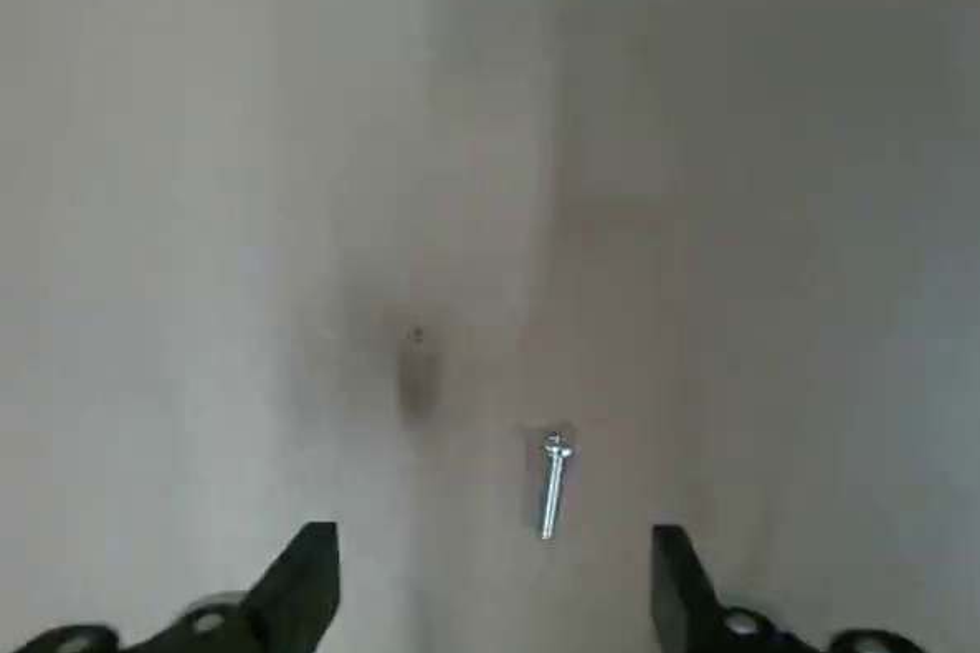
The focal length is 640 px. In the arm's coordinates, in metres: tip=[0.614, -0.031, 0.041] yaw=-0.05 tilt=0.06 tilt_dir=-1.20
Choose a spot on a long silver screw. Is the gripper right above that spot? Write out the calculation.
Long silver screw: at (559, 448)
Spot straight below the gripper: (503, 476)
Error right in the image ≈ 0.018 m
Error up in the image ≈ 0.010 m
Image right, in the arm's axes = (cos(yaw), sin(yaw)) = (cos(-0.05), sin(-0.05)) = (0.999, -0.050)
Image up, in the arm's axes = (-sin(yaw), cos(yaw)) = (0.050, 0.999)
Move = error right × image right + error up × image up = 0.018 × (0.999, -0.050) + 0.010 × (0.050, 0.999) = (0.018, 0.009) m
Goal = tip + move = (0.614, -0.031) + (0.018, 0.009) = (0.632, -0.022) m
Length of the move = √(0.018² + 0.009²) = 0.02012 m
Lined up (within 0.02 m)? 0.02012 ≥ 0.02, so no
